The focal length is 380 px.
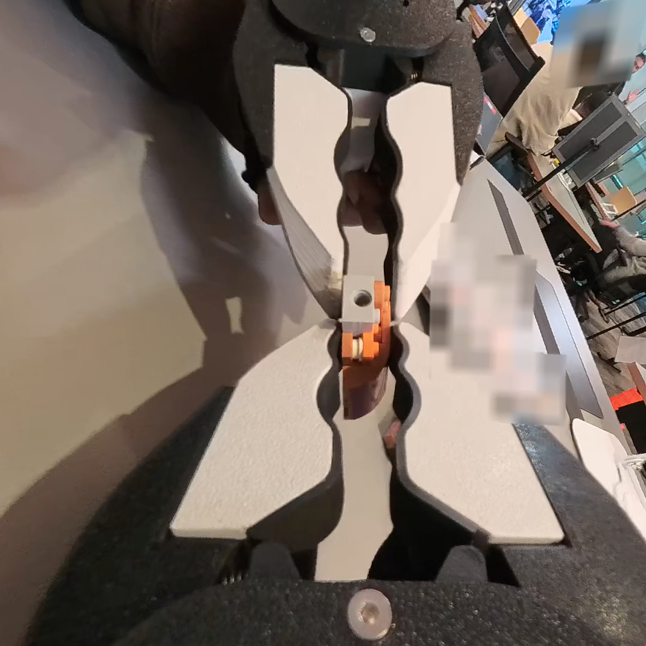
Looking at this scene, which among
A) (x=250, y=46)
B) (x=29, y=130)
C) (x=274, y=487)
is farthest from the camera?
(x=29, y=130)

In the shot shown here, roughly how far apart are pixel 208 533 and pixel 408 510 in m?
0.036

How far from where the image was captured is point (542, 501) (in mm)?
62

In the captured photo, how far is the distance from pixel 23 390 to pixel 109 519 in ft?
0.333

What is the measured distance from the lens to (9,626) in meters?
0.113

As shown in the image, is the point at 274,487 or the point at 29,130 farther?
the point at 29,130

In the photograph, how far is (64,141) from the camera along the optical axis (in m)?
0.205

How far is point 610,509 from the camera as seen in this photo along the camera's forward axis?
0.059 meters

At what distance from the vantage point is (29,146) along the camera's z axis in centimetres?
19.3

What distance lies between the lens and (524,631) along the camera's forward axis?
1.68 inches

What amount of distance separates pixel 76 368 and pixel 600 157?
215.7 centimetres

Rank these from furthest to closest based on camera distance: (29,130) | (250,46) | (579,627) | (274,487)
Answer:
(29,130), (250,46), (274,487), (579,627)

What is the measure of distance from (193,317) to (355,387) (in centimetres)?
10.6

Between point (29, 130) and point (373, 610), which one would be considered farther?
point (29, 130)

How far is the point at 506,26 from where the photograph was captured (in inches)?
74.86

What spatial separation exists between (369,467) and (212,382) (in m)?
0.100

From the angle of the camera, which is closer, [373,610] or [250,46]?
[373,610]

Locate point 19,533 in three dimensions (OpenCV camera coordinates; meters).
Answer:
(-0.091, 0.066, 0.124)

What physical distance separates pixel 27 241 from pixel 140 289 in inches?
1.65

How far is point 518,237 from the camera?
0.626 metres

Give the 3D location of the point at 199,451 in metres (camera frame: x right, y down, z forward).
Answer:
(-0.024, 0.027, 0.079)

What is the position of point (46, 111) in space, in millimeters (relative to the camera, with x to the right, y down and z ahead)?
(-129, -99, 208)

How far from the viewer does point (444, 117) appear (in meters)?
0.145
